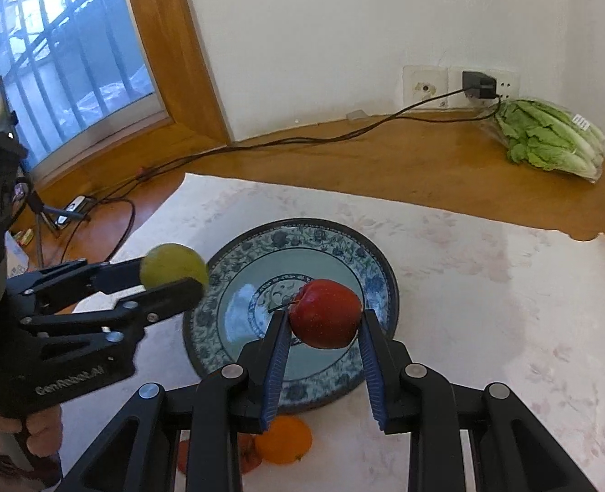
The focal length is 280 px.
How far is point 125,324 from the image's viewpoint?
105 mm

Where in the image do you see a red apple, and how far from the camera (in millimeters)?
(325, 313), 105 millimeters

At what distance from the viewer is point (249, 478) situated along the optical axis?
0.140 m

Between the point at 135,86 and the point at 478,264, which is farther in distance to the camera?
the point at 135,86

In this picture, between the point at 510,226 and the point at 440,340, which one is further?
the point at 510,226

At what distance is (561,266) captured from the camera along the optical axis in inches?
7.19

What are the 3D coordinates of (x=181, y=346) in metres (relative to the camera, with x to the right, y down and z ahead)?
(-0.109, 0.087, 0.221)

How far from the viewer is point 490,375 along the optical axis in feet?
0.491

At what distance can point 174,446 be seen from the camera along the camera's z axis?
0.057 meters

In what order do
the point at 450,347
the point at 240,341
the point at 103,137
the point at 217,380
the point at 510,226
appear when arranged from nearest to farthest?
the point at 217,380 → the point at 450,347 → the point at 240,341 → the point at 510,226 → the point at 103,137

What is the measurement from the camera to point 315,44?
37.6 centimetres

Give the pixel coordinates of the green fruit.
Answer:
[173,264]

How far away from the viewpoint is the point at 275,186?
1.192 feet

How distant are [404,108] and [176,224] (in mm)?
429

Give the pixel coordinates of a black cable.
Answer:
(307, 138)

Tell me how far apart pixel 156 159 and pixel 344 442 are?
21.90 inches

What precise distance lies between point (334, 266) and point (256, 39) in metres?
0.389

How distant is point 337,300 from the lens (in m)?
0.106

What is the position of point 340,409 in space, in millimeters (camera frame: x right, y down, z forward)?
(23, 110, 166)

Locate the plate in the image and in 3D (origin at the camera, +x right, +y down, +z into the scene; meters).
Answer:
[371,268], at (0.056, 0.019, 0.224)

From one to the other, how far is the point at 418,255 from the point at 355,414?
0.147 metres
